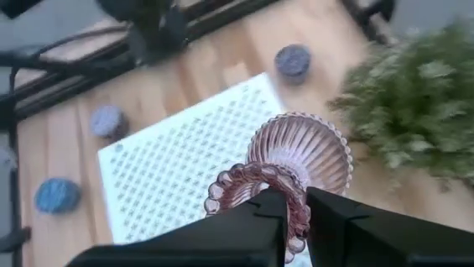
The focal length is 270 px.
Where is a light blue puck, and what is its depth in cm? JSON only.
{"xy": [59, 191], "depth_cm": 46.9}
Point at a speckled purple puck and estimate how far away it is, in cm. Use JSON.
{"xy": [294, 57], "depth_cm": 47.2}
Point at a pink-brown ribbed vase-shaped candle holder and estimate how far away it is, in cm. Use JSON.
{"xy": [299, 159], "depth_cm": 13.4}
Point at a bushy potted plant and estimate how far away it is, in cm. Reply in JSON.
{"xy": [434, 102], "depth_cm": 24.4}
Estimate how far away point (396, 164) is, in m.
0.261
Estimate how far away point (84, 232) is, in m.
0.478
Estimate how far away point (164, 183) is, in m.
0.306
